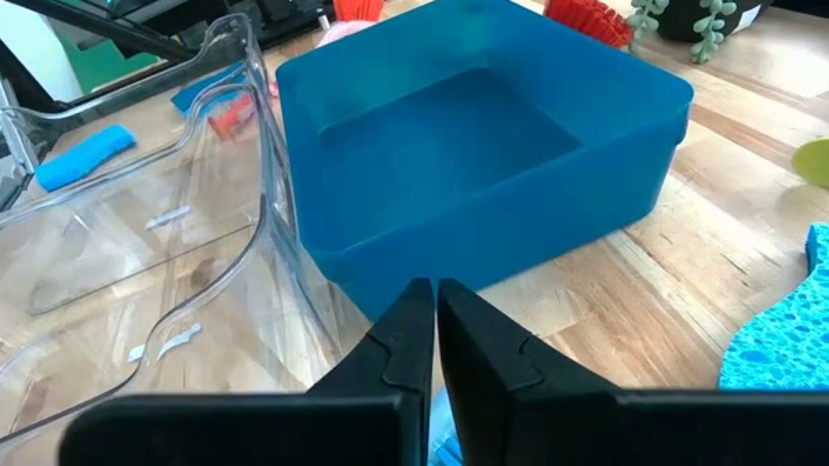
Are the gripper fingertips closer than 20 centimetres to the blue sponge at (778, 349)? Yes.
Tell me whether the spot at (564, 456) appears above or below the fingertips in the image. Below.
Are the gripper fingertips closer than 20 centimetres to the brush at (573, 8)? No.
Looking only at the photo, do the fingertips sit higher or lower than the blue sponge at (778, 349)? Higher.
